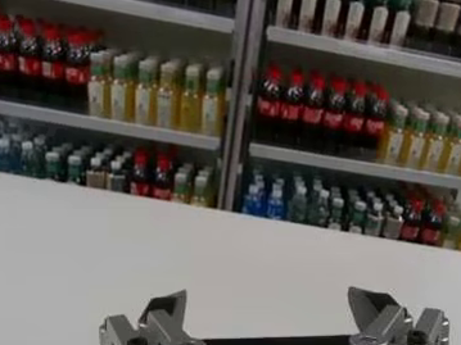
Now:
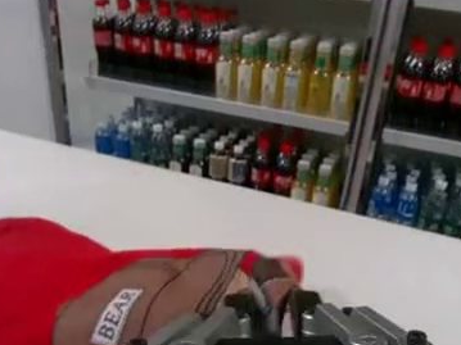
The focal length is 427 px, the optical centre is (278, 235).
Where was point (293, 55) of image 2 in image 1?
[164, 77]
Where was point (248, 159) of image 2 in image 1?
[126, 174]
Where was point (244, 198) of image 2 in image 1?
[138, 202]
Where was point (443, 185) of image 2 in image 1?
[303, 190]
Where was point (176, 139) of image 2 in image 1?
[49, 156]
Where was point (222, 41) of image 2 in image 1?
[93, 62]
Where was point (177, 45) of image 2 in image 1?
[45, 63]
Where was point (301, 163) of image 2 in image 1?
[178, 176]
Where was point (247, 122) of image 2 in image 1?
[122, 139]
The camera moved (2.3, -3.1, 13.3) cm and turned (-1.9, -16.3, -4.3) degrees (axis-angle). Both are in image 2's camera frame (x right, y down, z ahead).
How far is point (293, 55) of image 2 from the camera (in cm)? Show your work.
In image 1: (164, 77)
Lens distortion: small
With the camera's turn undone = (164, 77) rotated by (1.9, 16.3, 4.3) degrees = (300, 62)
Parallax in x = 300 - 293 = 7 px, too small to triangulate
Depth ≈ 122.4 cm
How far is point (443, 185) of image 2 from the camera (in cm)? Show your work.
In image 1: (303, 190)
Lens distortion: small
With the camera's turn undone = (303, 190) rotated by (1.9, 16.3, 4.3) degrees = (435, 179)
Parallax in x = 435 - 443 = -8 px, too small to triangulate
Depth ≈ 125.3 cm
